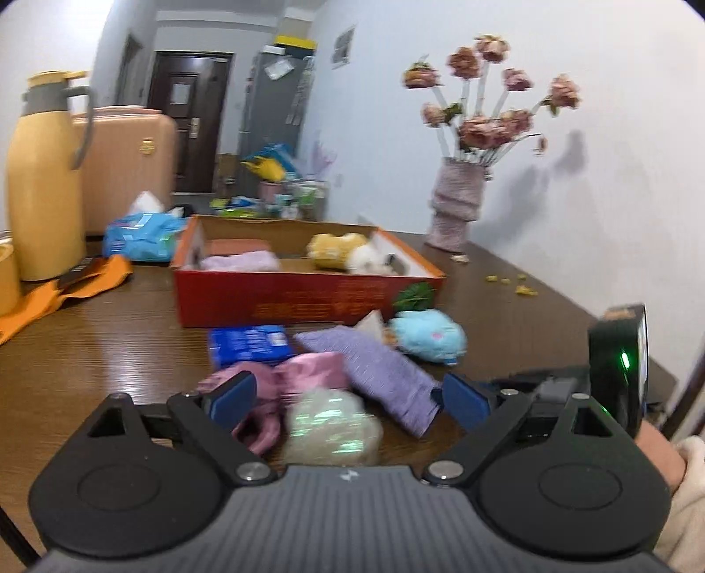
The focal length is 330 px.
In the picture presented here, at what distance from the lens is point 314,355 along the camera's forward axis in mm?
243

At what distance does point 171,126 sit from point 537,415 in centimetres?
64.9

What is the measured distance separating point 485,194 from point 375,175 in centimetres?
78.7

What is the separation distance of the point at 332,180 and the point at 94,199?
1831 millimetres

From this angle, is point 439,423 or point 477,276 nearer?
point 439,423

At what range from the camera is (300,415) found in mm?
194

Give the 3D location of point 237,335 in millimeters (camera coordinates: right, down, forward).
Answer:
(-108, 39, 296)

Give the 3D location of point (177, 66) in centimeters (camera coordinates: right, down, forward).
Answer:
(-238.8, -310.5, 322.6)

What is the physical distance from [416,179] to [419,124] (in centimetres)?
24.6

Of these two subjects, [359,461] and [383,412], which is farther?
[383,412]

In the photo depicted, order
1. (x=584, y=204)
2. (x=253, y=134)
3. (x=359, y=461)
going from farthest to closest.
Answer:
1. (x=253, y=134)
2. (x=584, y=204)
3. (x=359, y=461)

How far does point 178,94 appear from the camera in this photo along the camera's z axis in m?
3.44

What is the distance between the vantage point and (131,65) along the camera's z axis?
242.3cm

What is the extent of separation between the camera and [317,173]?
7.864 ft

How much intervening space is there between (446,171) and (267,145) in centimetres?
251.5

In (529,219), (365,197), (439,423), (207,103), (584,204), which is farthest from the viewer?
(207,103)

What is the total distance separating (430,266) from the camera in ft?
1.46

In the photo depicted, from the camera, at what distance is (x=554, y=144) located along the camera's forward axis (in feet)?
2.28

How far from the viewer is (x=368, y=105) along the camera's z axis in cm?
165.7

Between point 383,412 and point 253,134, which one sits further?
point 253,134

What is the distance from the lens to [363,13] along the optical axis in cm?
164.4

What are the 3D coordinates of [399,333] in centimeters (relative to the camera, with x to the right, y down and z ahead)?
(5.2, 4.3, 35.7)

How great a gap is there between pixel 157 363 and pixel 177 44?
4951 millimetres
